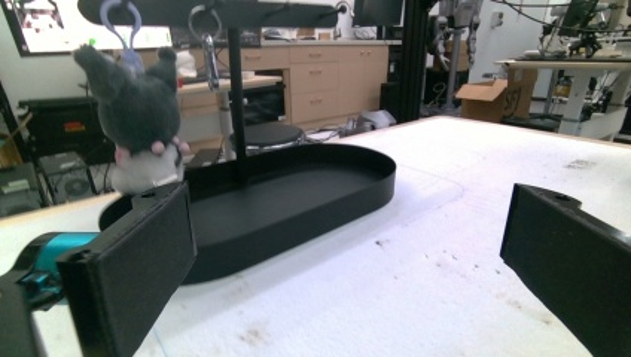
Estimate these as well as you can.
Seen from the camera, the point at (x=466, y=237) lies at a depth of 10.7 inches.
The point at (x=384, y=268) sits 9.3 inches from the camera.
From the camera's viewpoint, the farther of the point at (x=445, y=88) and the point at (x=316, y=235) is the point at (x=445, y=88).
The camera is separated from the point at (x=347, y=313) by 7.8 inches.
